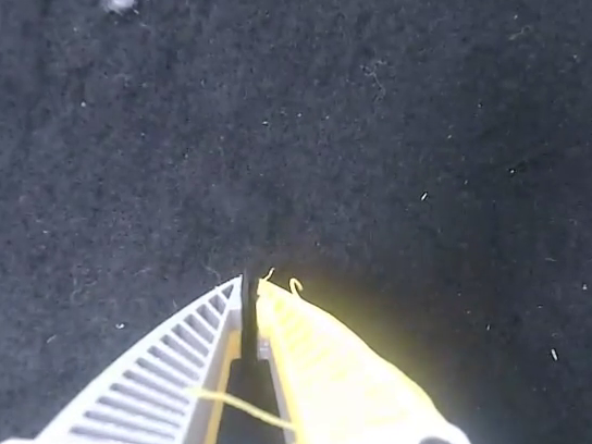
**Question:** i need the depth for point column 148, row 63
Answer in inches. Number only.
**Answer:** 5

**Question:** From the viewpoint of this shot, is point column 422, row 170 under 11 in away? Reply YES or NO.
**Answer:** YES.

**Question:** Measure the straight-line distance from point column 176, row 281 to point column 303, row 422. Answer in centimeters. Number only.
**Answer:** 7

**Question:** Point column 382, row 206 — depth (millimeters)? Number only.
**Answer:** 139

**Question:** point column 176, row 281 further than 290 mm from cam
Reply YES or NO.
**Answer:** NO.

